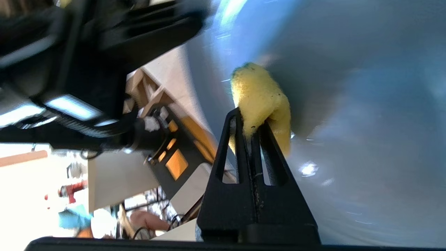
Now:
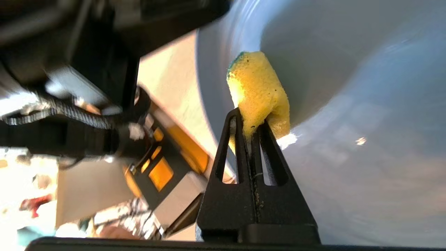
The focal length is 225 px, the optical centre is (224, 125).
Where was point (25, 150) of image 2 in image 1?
[48, 145]
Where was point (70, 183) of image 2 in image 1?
[98, 172]
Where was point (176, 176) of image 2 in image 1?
[191, 166]
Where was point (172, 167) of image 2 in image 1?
[186, 158]
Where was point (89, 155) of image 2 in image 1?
[107, 149]
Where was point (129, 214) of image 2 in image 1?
[156, 199]
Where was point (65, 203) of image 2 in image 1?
[95, 190]
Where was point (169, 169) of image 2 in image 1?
[183, 159]
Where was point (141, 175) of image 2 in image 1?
[158, 165]
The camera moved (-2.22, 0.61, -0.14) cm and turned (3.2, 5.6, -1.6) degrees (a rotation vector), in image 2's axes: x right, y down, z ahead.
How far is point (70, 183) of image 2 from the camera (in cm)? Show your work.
Match in image 1: (98, 172)
Lens distortion: small
Corrected for the turn = (98, 172) rotated by (-3.2, -5.6, 1.6) degrees = (64, 185)
Parallax in x = 64 - 70 = -6 px, too small to triangulate
Estimated depth ~ 139.5 cm
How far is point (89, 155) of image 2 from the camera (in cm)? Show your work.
Match in image 1: (107, 149)
Lens distortion: small
Corrected for the turn = (107, 149) rotated by (-3.2, -5.6, 1.6) degrees = (76, 160)
Parallax in x = 76 - 89 = -13 px
Pixels from centre = 76 - 224 = -148 px
Depth = (focal length * move right - pixels from centre * move ahead) / parallax = (225 * (-2.22) - (-148) * (-0.14)) / (-13) = (-499.5 - 20.72) / (-13) = -520.22 / (-13) = 40.0 cm
